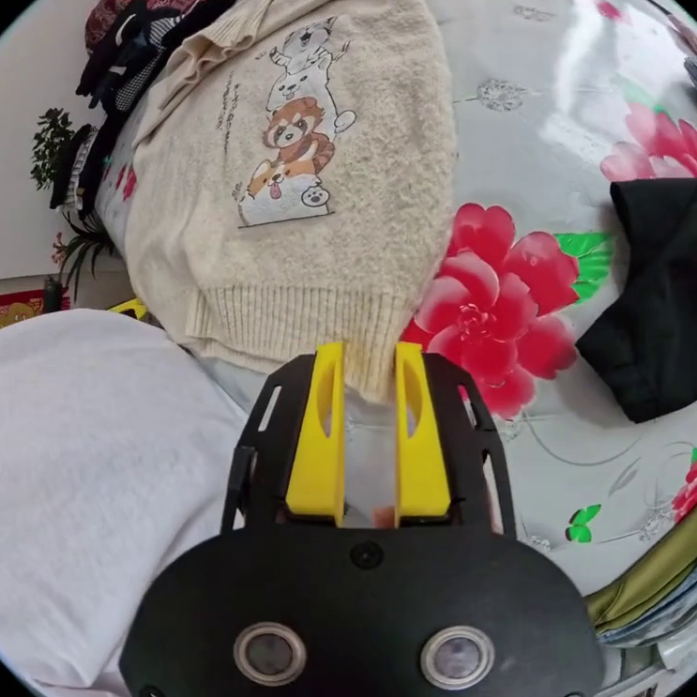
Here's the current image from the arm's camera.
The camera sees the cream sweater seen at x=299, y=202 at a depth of 8 inches.
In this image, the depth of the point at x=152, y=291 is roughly 13 inches.
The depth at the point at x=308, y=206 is 8 inches.
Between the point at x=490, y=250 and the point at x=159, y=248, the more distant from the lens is the point at x=159, y=248.
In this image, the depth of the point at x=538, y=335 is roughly 6 inches.
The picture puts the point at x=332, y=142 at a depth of 7 inches.
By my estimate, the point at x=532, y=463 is 6 inches from the camera.
